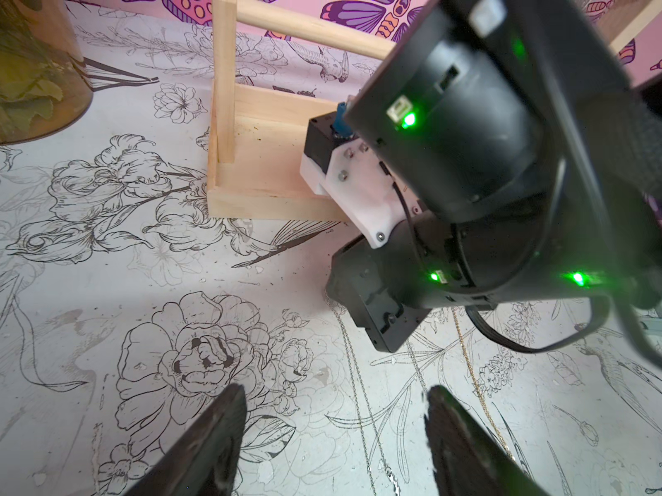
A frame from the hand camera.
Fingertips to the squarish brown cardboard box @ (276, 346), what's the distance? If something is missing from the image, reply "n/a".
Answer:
n/a
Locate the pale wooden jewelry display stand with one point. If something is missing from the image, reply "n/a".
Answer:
(262, 171)
